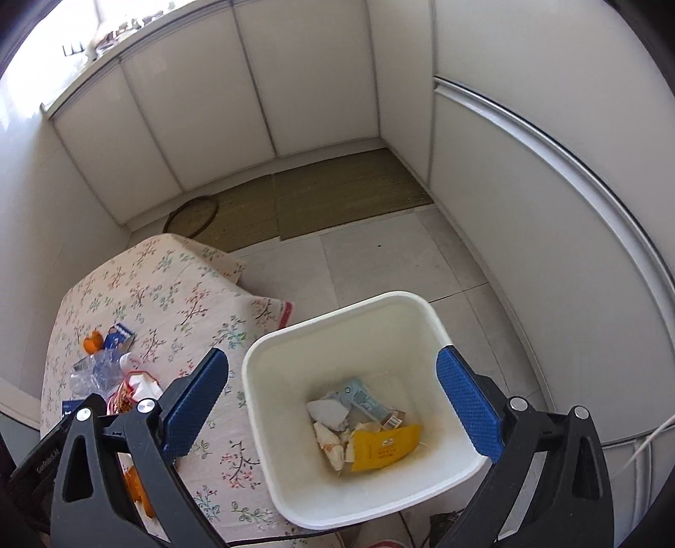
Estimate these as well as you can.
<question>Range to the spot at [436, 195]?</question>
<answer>Roughly 62.7 centimetres.</answer>
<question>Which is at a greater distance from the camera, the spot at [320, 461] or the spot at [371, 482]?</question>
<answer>The spot at [320, 461] is more distant.</answer>
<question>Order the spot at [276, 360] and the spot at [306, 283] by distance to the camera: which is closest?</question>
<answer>Closer: the spot at [276, 360]</answer>
